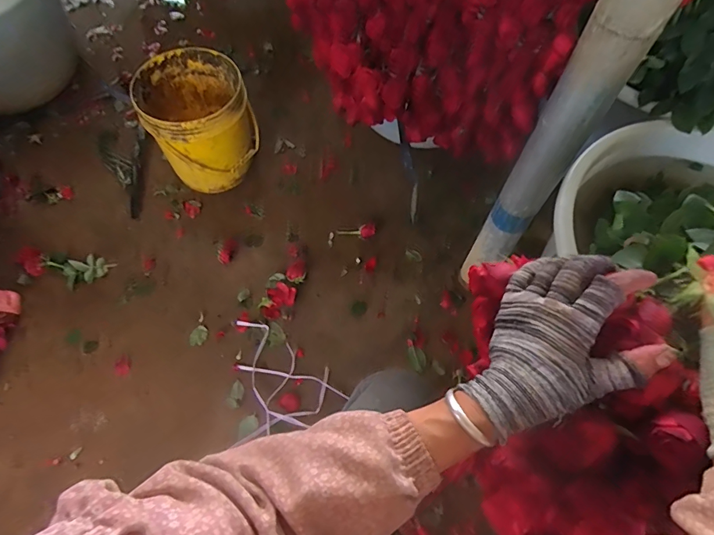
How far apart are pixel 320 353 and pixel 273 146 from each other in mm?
633

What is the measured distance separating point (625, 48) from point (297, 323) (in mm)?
774

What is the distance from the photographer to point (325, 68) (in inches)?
29.93

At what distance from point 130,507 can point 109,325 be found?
856 millimetres

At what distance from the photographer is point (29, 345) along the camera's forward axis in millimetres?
948

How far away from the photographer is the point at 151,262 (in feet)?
3.403

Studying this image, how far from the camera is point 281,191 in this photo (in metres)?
1.228

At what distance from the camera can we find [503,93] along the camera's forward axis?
652 mm

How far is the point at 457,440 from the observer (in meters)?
0.317

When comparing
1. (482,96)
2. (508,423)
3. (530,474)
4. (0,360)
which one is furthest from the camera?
(0,360)

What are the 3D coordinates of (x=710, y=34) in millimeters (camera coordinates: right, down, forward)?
(578, -381, 716)

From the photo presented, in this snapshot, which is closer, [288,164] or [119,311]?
[119,311]

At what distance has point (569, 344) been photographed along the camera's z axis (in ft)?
1.043

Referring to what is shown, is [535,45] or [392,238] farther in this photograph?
[392,238]

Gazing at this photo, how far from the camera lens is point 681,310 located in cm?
34.1

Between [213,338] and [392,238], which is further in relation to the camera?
[392,238]

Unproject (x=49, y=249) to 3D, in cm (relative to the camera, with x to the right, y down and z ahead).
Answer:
(-71.4, -4.2, 101.7)

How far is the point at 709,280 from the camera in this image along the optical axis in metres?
0.295

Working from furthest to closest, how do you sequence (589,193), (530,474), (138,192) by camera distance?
(138,192) → (589,193) → (530,474)

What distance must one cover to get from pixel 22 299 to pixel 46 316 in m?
0.061

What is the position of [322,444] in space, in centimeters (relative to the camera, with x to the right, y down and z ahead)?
(-2.4, 12.5, 30.9)

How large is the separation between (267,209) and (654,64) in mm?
900

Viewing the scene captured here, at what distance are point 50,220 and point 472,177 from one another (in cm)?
105.3
